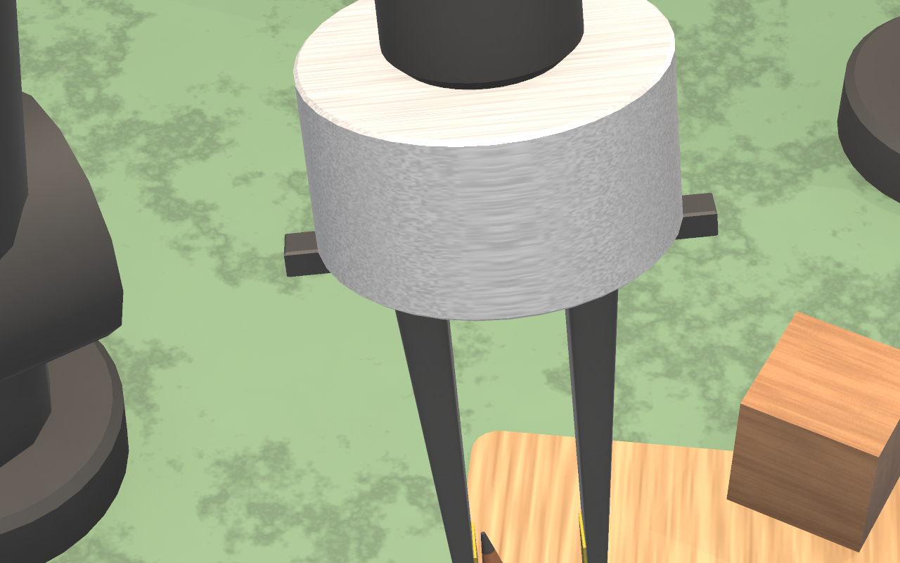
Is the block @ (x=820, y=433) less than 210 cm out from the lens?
yes
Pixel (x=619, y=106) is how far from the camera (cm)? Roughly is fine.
47
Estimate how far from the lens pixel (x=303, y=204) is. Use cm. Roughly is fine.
113
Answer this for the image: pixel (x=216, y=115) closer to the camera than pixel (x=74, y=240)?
no
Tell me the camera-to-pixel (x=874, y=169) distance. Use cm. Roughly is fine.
113
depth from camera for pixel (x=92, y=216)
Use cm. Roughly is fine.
91
